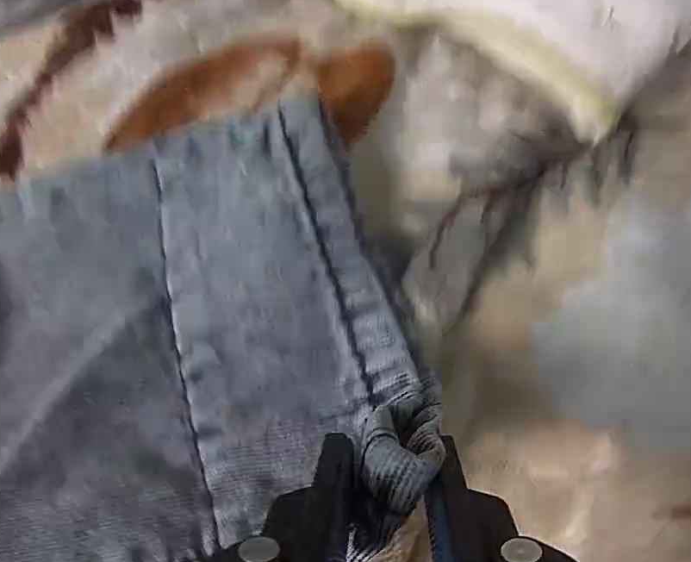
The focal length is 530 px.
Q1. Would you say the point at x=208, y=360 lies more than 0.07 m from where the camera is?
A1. yes

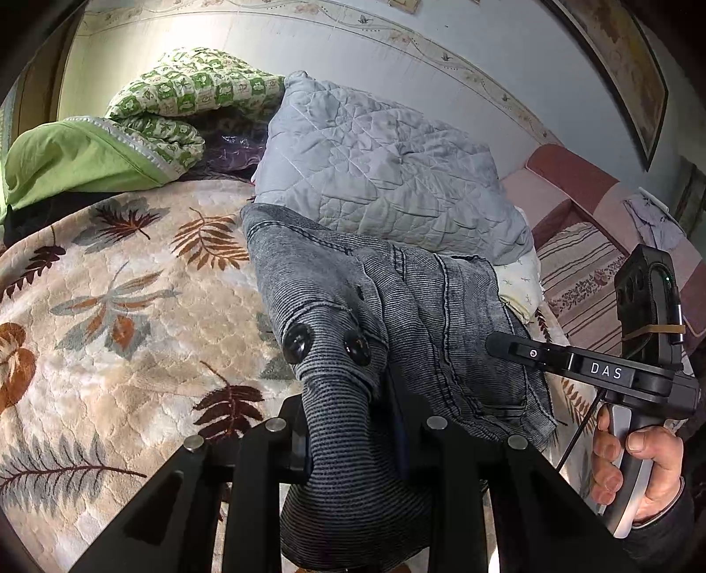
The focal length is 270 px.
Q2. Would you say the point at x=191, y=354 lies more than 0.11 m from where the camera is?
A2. yes

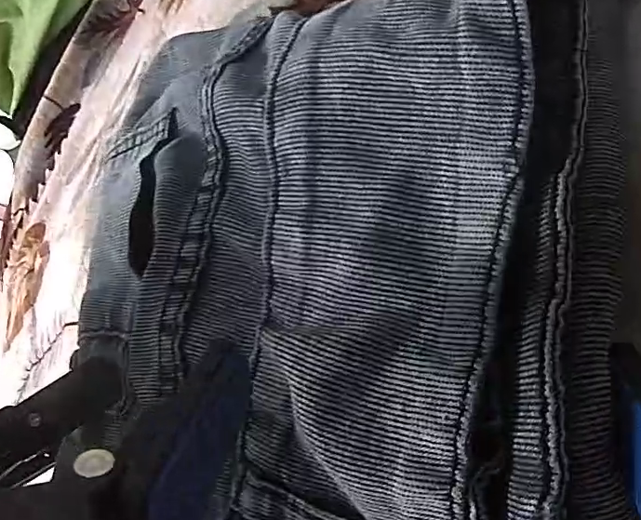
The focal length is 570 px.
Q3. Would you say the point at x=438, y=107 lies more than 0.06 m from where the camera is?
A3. yes

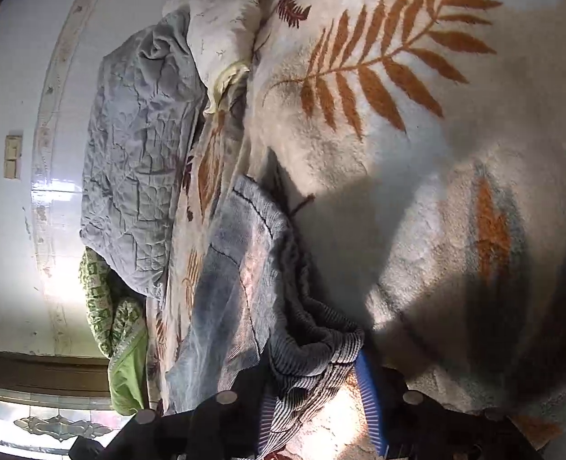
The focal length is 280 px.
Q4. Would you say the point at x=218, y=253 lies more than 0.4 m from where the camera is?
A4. no

